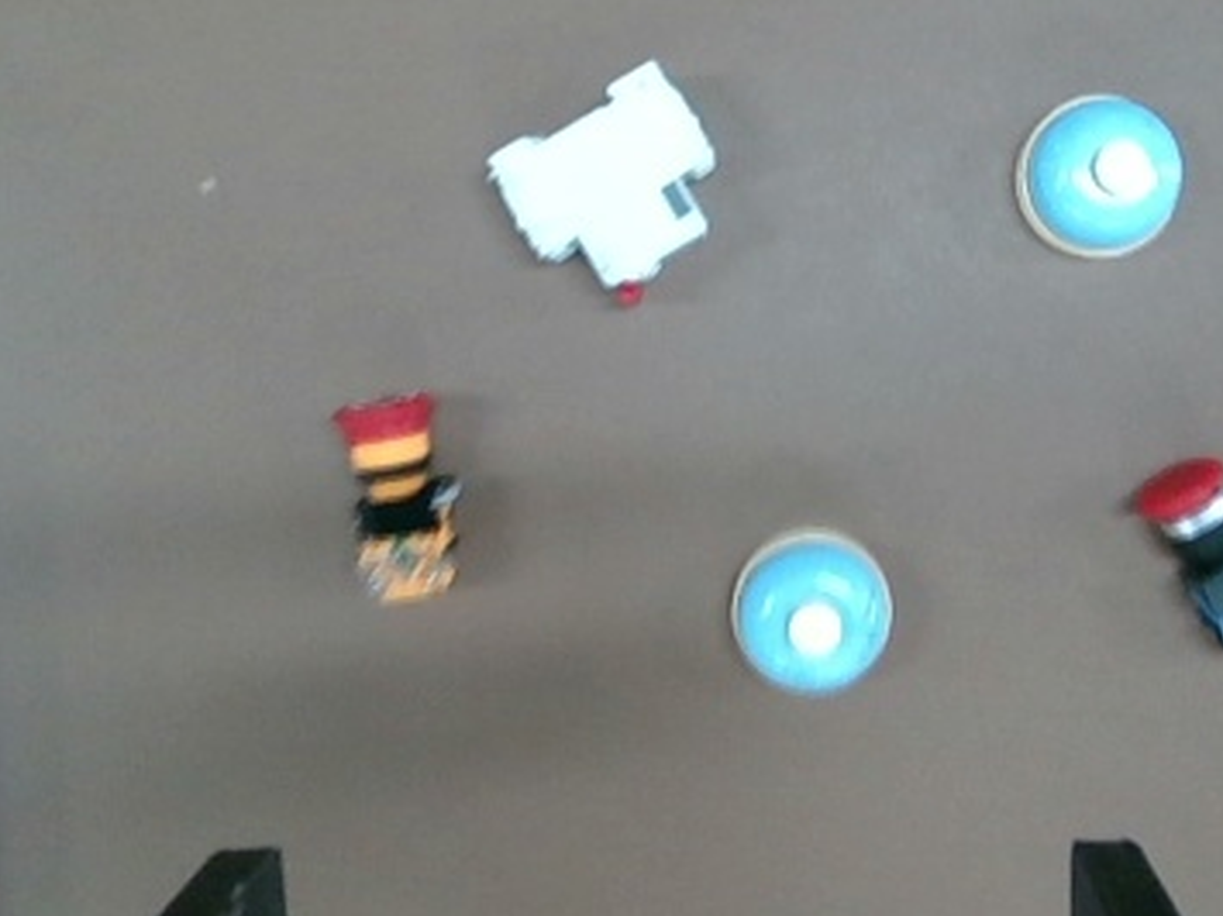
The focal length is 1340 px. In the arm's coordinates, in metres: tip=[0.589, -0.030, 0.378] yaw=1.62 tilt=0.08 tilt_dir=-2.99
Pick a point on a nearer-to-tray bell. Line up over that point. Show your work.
Nearer-to-tray bell: pixel (811, 611)
Going straight down, the gripper lands at: (739, 500)
Error right in the picture ≈ 0.028 m
Error up in the picture ≈ -0.040 m
Picture right, in the arm's axes = (cos(yaw), sin(yaw)) = (cos(1.62), sin(1.62)) = (-0.049, 0.999)
Picture up, in the arm's axes = (-sin(yaw), cos(yaw)) = (-0.999, -0.049)
Move = error right × picture right + error up × picture up = 0.028 × (-0.049, 0.999) + (-0.040) × (-0.999, -0.049) = (0.039, 0.030) m
New position = tip + move = (0.589, -0.030) + (0.039, 0.030) = (0.628, 0.000) m
Distance to move = √(0.039² + 0.030²) = 0.049 m
Lined up to begin with (within 0.02 m)? 0.049 ≥ 0.02, so no
